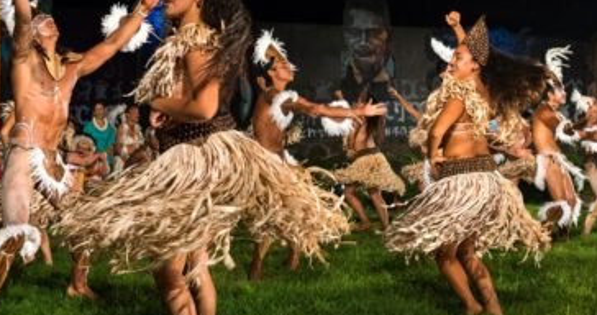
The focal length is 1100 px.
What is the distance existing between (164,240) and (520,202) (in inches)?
118

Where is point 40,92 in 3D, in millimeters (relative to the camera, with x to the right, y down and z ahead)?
(-1682, -422, 7141)

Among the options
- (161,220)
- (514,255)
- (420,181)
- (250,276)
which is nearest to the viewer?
(161,220)

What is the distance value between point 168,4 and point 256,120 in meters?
4.39

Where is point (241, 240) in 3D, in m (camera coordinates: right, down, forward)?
(-0.65, 0.95, 12.73)

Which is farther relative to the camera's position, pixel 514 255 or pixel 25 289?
pixel 514 255

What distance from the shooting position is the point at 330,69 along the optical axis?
2440cm

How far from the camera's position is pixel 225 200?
17.4ft

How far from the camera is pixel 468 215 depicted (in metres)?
6.86

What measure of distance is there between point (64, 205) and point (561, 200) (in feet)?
25.6

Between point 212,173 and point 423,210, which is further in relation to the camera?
point 423,210

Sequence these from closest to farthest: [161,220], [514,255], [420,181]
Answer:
[161,220] < [514,255] < [420,181]

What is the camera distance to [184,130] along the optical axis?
5427 mm

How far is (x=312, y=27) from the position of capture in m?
24.4

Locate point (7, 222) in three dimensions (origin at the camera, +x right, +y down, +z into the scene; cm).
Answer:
(-180, 40, 682)

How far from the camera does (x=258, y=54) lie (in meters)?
9.81

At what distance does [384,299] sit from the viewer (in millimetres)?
7809

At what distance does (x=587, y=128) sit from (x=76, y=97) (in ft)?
36.6

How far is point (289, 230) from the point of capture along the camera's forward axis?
550cm

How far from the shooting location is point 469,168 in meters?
7.18

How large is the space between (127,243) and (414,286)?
3.79 m

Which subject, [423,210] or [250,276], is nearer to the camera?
[423,210]

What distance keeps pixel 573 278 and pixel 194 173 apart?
4796 mm
